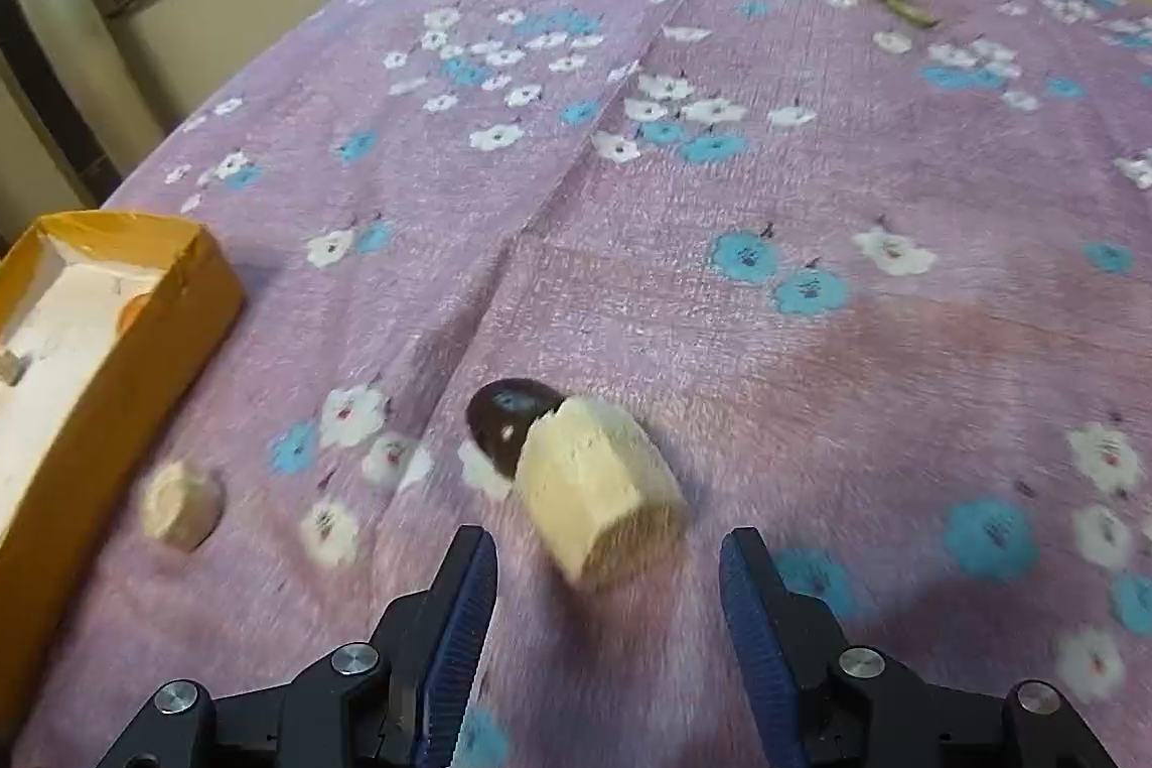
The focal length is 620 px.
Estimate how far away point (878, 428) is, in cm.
14.9
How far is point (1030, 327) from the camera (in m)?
0.16
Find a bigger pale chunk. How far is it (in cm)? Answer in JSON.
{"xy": [599, 501], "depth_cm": 12.1}
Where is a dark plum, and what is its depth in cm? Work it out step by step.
Position in the image: (511, 409)
Edge pixels: (483, 453), (530, 379)
Size in pixels = sqrt((530 - 483)^2 + (453 - 379)^2) = 88 px
Actual size ≈ 2.2 cm
Distance from the camera = focal length * actual size / size in pixels = 620 * 2.2 / 88 = 15.5 cm
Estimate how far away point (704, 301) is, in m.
0.18
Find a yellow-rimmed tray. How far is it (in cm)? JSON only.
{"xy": [131, 356], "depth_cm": 17.9}
